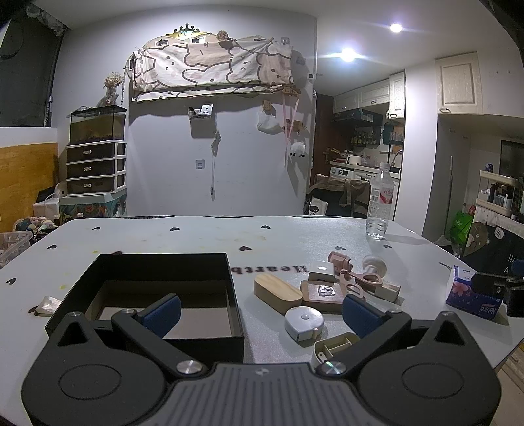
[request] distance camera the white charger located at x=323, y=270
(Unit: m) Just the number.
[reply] 0.406
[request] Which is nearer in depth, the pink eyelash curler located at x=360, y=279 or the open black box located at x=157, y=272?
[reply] open black box
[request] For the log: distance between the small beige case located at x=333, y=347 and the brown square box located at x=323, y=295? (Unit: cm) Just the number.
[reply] 11.1
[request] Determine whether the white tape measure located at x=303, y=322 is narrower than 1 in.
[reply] no
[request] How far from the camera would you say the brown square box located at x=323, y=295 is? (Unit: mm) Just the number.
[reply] 354
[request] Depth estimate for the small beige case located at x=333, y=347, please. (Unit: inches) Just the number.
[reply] 9.8
